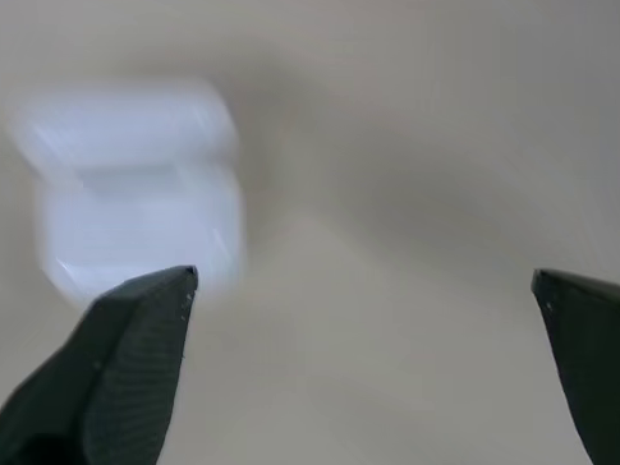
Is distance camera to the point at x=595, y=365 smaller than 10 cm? Yep
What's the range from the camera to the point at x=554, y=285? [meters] 0.092
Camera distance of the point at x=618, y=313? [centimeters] 7.1
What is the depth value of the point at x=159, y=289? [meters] 0.083
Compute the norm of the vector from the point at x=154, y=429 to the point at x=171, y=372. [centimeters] 1.2
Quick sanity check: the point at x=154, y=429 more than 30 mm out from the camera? Yep
